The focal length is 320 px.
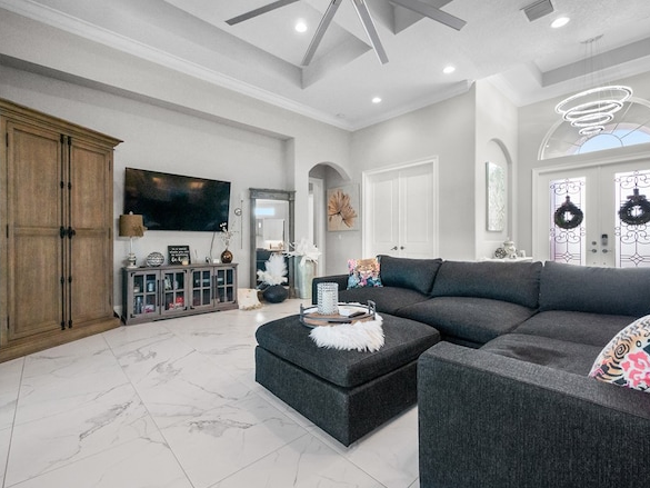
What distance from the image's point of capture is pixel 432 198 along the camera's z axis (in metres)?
4.95

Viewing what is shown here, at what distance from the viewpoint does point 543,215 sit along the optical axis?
5296 mm

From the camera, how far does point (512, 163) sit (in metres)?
5.43

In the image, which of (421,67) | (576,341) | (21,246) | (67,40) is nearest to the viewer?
(576,341)

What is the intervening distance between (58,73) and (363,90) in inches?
143

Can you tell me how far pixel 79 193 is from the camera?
3.26 m

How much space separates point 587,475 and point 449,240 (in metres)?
4.09

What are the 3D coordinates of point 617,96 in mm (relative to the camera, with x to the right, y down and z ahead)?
(4522, -2279, 4767)

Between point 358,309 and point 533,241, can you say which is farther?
point 533,241

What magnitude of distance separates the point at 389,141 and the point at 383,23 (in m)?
2.32

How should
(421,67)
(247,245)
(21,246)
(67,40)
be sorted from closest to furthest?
(21,246) < (67,40) < (421,67) < (247,245)

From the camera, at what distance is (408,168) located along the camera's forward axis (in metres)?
5.33

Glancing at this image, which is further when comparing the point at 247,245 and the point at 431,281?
the point at 247,245

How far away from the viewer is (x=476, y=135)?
438 centimetres

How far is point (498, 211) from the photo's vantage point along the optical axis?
494 centimetres

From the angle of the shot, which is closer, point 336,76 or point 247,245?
point 336,76

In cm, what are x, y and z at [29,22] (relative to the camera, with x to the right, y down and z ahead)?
(-282, -211, 317)

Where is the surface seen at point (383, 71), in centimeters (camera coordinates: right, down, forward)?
(79, -227, 419)

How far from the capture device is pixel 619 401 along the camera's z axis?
807mm

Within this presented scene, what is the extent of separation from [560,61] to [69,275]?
277 inches

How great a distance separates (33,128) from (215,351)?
2.52 metres

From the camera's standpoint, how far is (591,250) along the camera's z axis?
15.9 ft

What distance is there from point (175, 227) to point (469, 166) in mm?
4175
